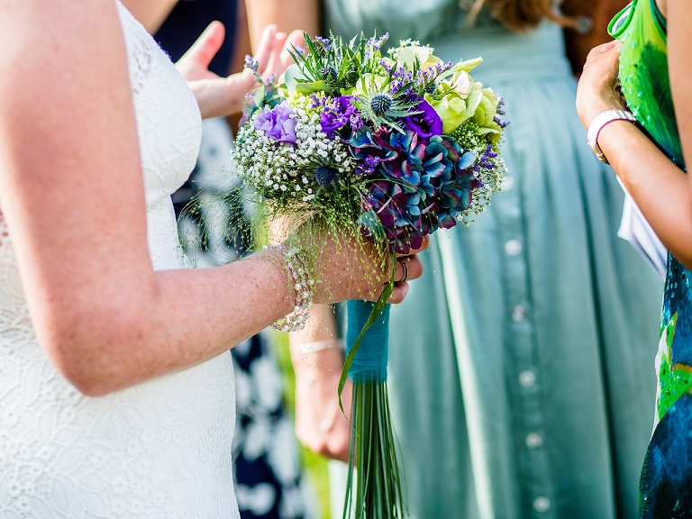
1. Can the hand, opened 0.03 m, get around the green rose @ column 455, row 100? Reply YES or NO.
NO.
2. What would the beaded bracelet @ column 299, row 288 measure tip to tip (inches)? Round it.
3 in.
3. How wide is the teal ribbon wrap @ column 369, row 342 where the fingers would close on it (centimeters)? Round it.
4 cm.
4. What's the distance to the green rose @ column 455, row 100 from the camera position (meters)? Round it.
1.15 m.
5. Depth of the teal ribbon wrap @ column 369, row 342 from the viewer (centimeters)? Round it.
128 cm.
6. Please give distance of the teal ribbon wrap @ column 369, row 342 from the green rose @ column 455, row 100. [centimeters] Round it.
28 cm.
